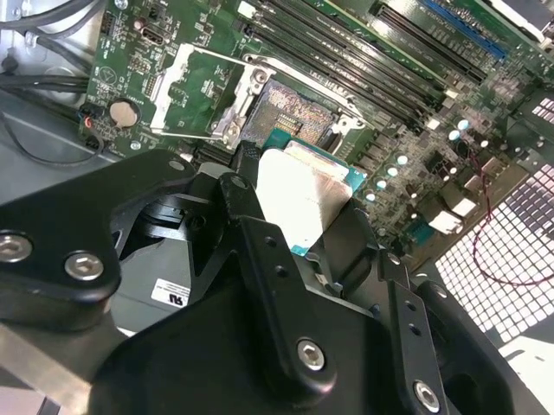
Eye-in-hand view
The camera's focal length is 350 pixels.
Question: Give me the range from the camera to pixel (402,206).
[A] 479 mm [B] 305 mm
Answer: [B]

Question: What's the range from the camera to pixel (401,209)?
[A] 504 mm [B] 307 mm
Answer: [B]

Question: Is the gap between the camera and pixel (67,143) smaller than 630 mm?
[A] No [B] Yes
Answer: [B]

